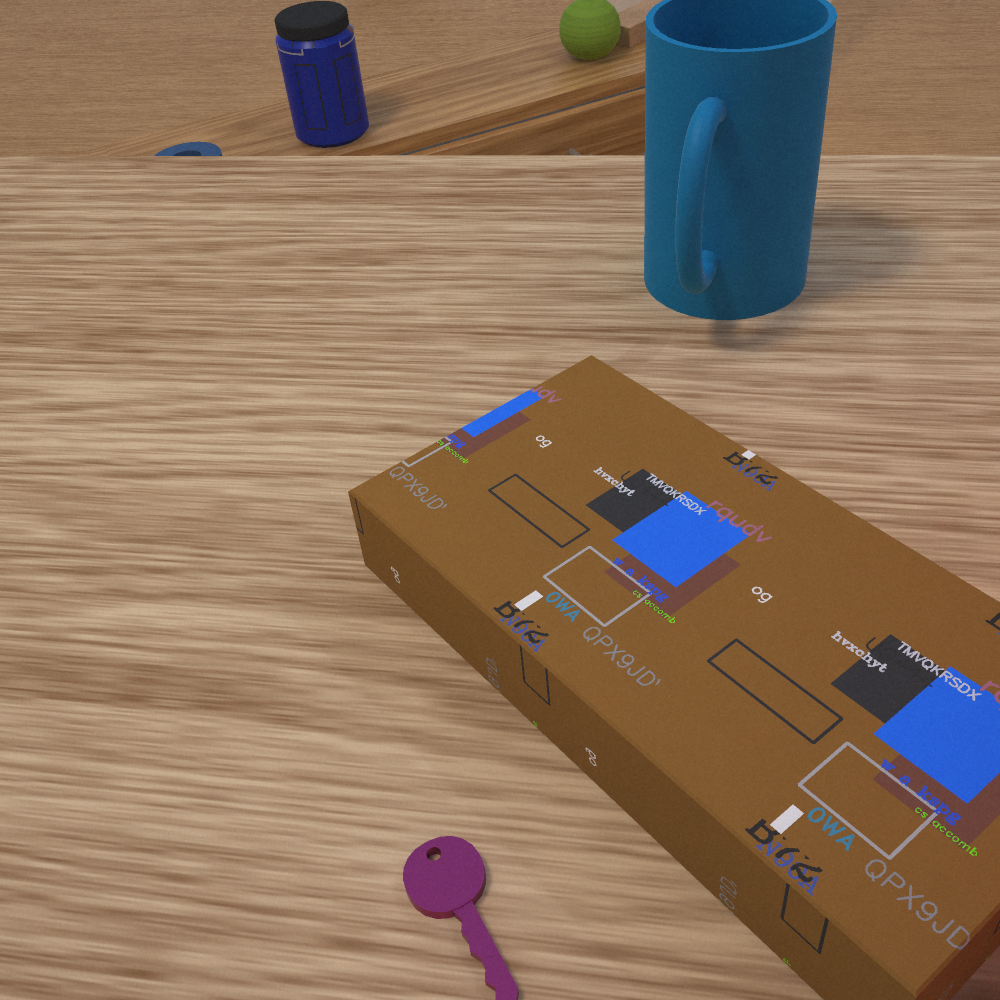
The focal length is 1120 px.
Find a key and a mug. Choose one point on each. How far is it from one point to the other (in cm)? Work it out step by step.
Key: at (457, 899), depth ≈ 29.0 cm
Mug: at (747, 153), depth ≈ 43.0 cm
Difference in the image plane ≈ 25.9 cm
Depth difference = 43.0 - 29.0 = 14.0 cm
Total distance = √(difference in the image plane² + depth difference²) = √(25.9² + 14.0²) = 29.4 cm
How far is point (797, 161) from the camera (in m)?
0.44
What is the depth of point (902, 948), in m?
0.24
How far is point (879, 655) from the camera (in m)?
0.30
